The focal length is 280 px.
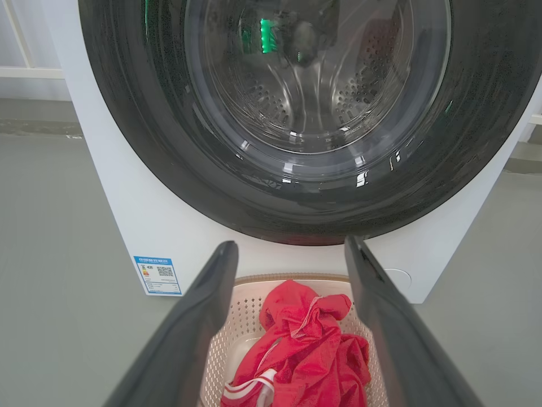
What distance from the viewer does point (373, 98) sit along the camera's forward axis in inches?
13.05

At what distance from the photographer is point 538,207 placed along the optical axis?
854 mm

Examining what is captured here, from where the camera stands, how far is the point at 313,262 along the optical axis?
485mm

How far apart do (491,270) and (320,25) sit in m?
0.70

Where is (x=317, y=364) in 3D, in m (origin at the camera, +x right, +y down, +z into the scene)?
(0.057, 0.199, 0.338)

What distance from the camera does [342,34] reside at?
0.29 meters

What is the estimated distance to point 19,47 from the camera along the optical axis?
3.121ft

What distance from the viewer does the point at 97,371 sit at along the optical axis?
462 mm

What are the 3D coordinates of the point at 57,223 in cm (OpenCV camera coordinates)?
(-53.5, 5.0, 73.5)

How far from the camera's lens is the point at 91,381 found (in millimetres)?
448

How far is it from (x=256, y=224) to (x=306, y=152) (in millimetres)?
123

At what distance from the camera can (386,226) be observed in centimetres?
38.3

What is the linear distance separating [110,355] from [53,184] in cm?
61.5

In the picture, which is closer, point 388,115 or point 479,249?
point 388,115

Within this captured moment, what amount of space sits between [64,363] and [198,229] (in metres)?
0.31

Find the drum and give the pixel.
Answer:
(300,95)

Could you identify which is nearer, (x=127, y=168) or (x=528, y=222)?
(x=127, y=168)

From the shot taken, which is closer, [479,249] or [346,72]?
[346,72]
